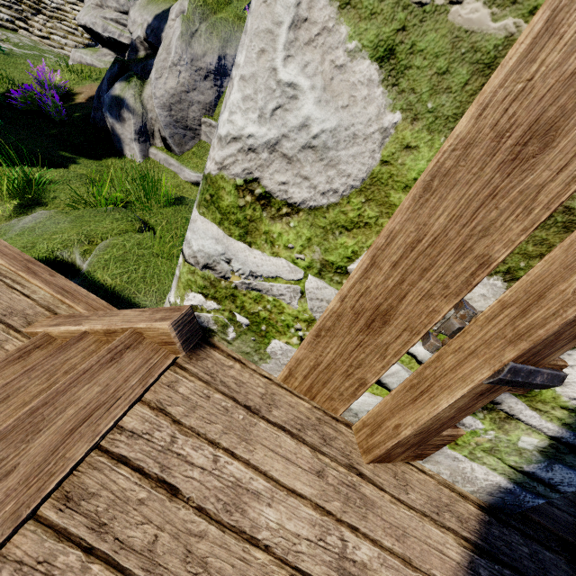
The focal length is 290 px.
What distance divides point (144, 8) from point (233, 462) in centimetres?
953

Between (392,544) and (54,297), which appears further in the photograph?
(54,297)

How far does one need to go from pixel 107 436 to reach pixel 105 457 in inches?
3.0

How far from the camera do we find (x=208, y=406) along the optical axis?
1.36 m

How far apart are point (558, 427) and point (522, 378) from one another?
1.63 ft

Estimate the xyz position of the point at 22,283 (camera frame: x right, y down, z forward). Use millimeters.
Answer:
(-1854, -35, 2008)

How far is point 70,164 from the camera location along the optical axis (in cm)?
545

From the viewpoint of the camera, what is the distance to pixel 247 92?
1.05m

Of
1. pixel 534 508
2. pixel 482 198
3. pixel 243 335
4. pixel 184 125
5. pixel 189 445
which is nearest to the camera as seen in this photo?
pixel 482 198

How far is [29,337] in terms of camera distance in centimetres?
177

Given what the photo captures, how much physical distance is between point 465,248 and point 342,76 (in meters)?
0.73

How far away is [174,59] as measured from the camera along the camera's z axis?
520 centimetres

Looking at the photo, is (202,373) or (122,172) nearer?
(202,373)

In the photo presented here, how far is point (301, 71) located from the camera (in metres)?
0.97

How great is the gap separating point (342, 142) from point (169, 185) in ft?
19.3

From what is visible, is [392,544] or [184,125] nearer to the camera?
[392,544]

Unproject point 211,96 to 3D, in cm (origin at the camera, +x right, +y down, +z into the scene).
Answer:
(-153, -380, 573)

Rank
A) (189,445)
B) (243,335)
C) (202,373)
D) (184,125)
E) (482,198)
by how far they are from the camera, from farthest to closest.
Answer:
(184,125)
(243,335)
(202,373)
(189,445)
(482,198)

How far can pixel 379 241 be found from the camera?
3.72 feet

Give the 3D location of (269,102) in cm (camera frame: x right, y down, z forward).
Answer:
(-7, -67, 103)

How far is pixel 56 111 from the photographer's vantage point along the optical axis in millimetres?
6297

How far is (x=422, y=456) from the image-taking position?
1584 millimetres

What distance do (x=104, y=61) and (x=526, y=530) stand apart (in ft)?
40.6
